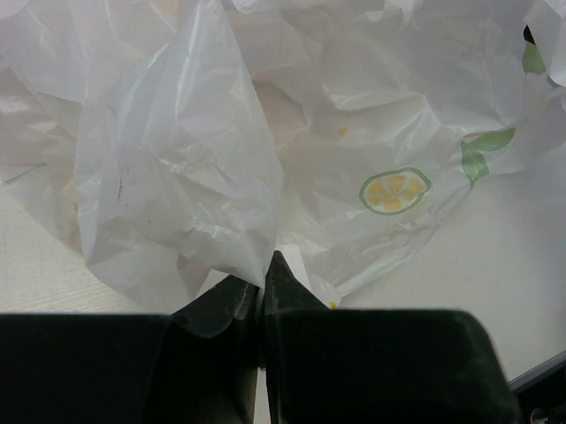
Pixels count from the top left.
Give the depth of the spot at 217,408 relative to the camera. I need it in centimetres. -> Roughly 6.5 centimetres.
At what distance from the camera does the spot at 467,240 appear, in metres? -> Roughly 0.440 metres.
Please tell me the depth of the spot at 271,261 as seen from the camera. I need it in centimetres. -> Roughly 12.3 centimetres.
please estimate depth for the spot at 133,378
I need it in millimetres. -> Roughly 32 millimetres.
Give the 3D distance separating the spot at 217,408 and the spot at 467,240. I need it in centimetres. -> Roughly 45.1 centimetres.
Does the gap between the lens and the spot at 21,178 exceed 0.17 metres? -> Yes.
